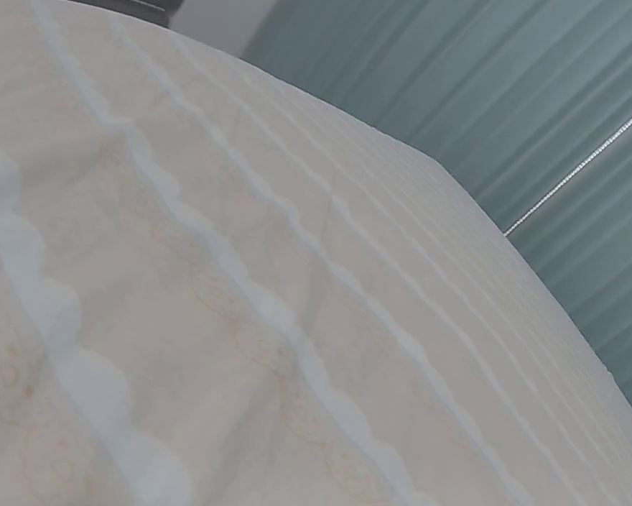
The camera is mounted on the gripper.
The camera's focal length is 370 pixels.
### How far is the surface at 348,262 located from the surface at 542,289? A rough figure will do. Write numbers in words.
thirty-four inches

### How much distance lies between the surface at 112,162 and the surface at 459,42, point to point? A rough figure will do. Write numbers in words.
sixty-five inches

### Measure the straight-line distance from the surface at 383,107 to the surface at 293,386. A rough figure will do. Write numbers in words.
sixty-seven inches

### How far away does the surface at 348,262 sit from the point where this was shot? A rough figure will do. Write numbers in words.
nine inches

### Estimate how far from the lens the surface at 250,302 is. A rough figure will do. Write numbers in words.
six inches

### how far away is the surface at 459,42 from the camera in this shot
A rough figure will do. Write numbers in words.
fifty-six inches

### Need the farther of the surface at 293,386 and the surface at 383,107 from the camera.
the surface at 383,107

